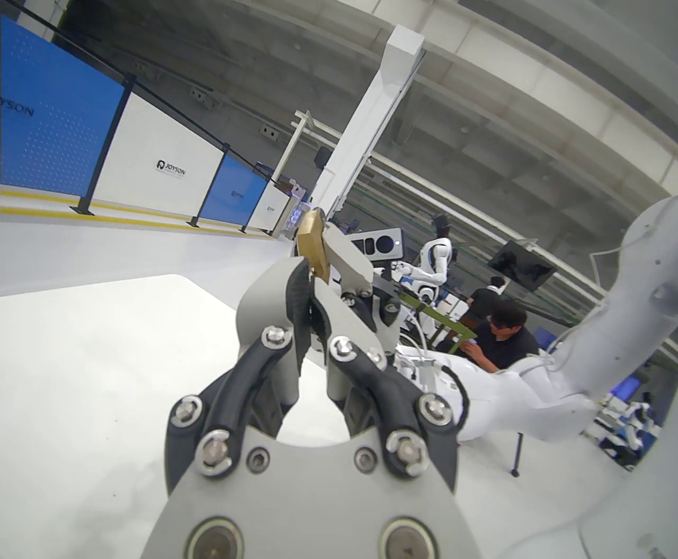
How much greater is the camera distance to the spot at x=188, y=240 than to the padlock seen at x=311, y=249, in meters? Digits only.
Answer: 2.65
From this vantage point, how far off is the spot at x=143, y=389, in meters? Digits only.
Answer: 0.34
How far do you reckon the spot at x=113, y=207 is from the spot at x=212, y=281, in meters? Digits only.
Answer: 1.19
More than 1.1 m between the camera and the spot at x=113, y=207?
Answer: Yes.
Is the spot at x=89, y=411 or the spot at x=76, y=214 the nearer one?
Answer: spot at x=89, y=411
